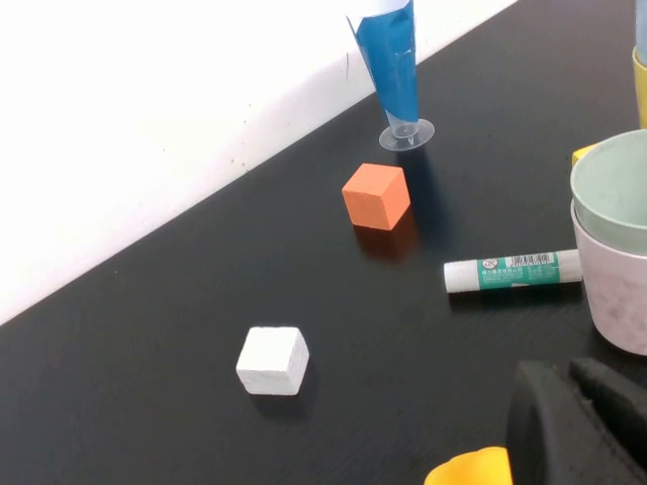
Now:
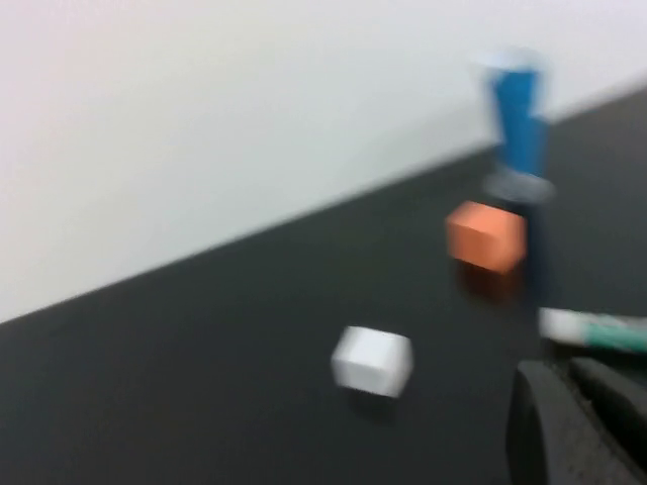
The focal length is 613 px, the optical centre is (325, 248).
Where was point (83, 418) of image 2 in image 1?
out of view
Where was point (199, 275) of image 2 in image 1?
[91, 295]
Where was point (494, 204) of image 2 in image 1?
[389, 158]
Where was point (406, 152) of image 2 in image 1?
[292, 118]
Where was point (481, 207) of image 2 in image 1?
[372, 166]
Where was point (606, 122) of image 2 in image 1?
[487, 50]
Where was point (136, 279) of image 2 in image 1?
[23, 313]
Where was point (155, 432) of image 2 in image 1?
out of view
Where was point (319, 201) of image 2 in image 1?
[211, 188]
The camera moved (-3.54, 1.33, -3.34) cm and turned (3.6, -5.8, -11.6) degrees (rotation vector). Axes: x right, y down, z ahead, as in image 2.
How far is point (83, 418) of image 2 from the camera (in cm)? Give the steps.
Same point in image 1: out of view, so can't triangulate
Depth by eye ≈ 45.6 cm
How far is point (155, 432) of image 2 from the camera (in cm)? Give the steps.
Same point in image 1: out of view, so can't triangulate
Depth by eye ≈ 43.1 cm
